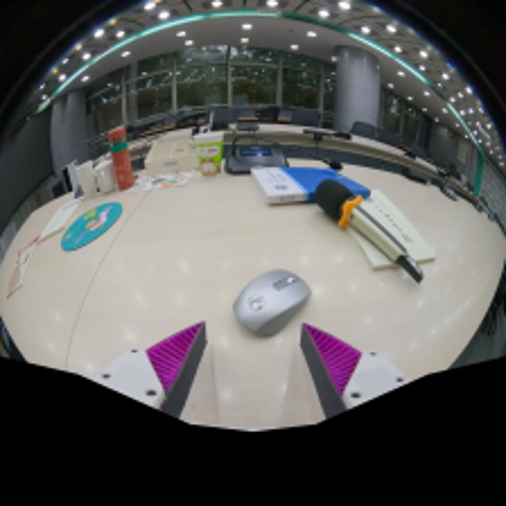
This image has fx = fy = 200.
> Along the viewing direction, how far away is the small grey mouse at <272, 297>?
around 0.209 metres
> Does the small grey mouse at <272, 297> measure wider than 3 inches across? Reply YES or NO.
NO
